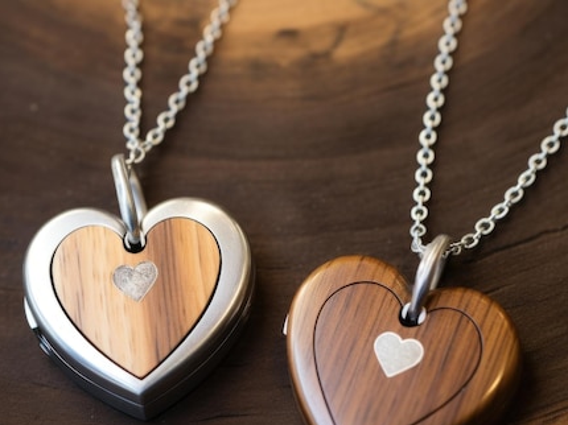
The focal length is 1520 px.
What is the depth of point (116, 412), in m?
0.184
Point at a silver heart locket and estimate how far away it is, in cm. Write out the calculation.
Pixel: (139, 296)
Opposite edges: (33, 330), (250, 256)
Span in pixels = sqrt((250 - 33)^2 + (330 - 256)^2) = 229 px
Physical span ≈ 2.8 cm
Distance from the camera = focal length * physical span / span in pixels = 1520 * 2.8 / 229 = 18.6 cm
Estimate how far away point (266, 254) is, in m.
0.195
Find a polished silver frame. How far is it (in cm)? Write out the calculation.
Pixel: (184, 354)
Opposite edges: (33, 330), (252, 288)
Span in pixels = sqrt((252 - 33)^2 + (330 - 288)^2) = 223 px
Physical span ≈ 2.7 cm
Distance from the camera = focal length * physical span / span in pixels = 1520 * 2.7 / 223 = 18.4 cm
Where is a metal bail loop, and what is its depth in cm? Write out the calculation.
Pixel: (130, 201)
Opposite edges: (120, 155), (139, 247)
Span in pixels = sqrt((139 - 120)^2 + (247 - 155)^2) = 94 px
Physical span ≈ 1.2 cm
Distance from the camera = focal length * physical span / span in pixels = 1520 * 1.2 / 94 = 19.4 cm
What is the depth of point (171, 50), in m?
0.216
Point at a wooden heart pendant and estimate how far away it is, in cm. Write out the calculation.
Pixel: (395, 372)
Opposite edges: (287, 325), (501, 415)
Span in pixels = sqrt((501 - 287)^2 + (415 - 325)^2) = 232 px
Physical span ≈ 2.7 cm
Distance from the camera = focal length * physical span / span in pixels = 1520 * 2.7 / 232 = 17.7 cm
